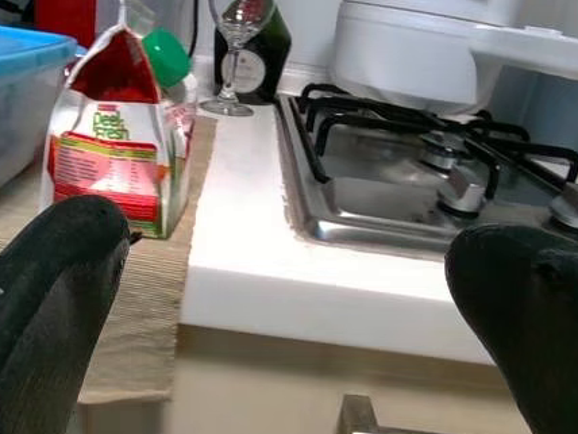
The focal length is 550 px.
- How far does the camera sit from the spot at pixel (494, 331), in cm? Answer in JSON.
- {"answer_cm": 9.4}
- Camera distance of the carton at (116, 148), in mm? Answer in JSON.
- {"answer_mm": 251}
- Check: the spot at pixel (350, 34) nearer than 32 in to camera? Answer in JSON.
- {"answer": true}
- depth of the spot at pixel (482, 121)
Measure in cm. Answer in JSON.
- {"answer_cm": 58.5}
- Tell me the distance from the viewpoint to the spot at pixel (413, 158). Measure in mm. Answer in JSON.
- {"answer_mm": 492}
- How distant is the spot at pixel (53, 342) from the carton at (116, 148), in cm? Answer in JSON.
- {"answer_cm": 19.5}
